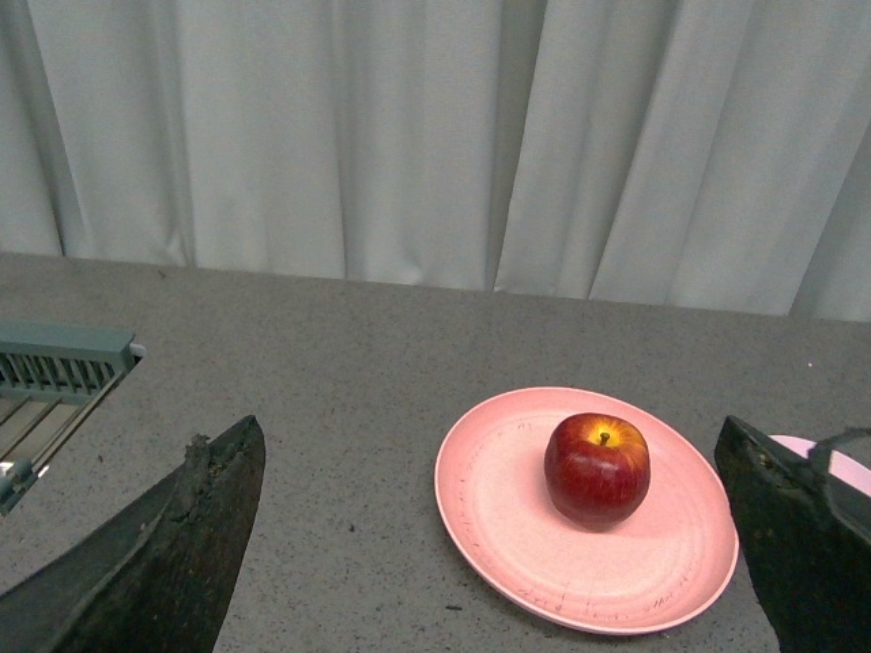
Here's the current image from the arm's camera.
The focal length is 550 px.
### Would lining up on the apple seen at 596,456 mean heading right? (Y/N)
Y

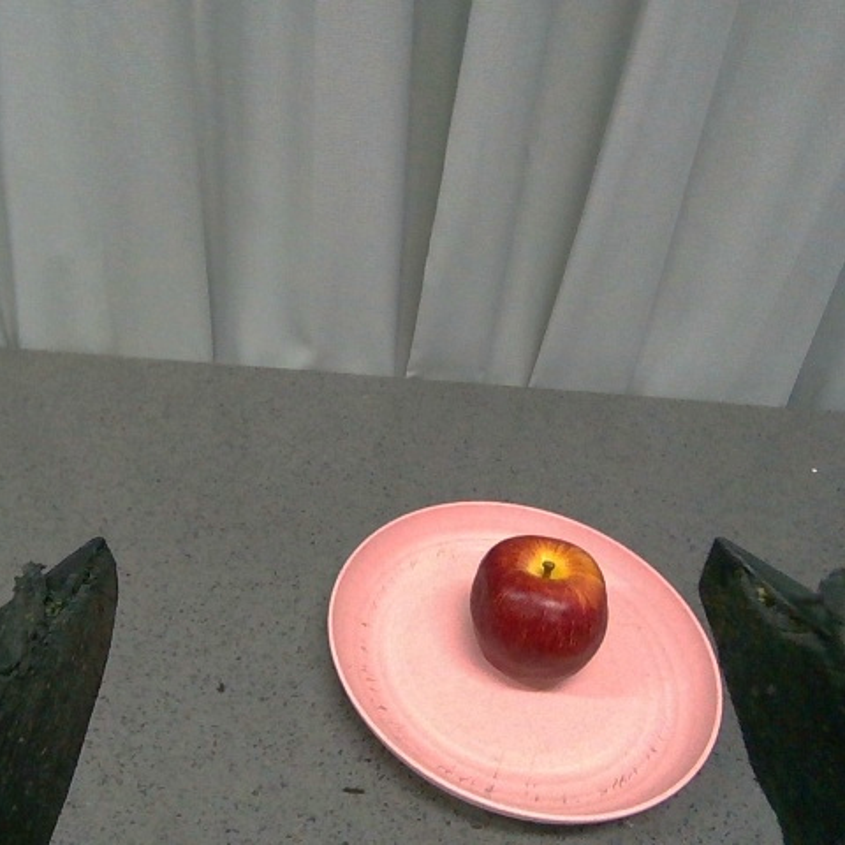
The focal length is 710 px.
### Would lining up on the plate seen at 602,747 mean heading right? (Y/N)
Y

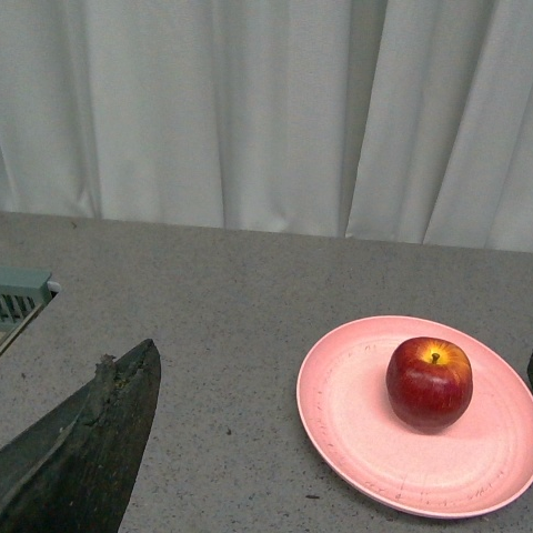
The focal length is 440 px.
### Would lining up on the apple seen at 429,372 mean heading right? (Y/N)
Y

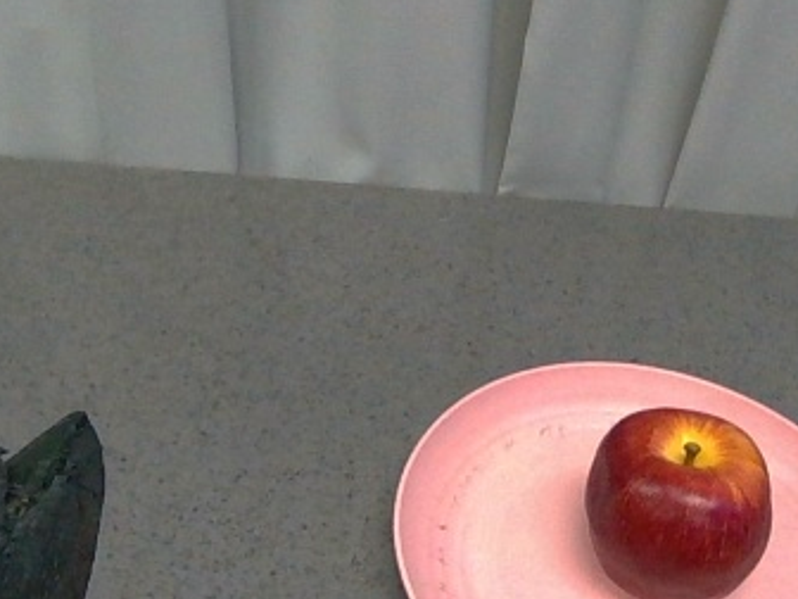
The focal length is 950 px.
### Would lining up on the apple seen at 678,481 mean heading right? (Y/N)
Y

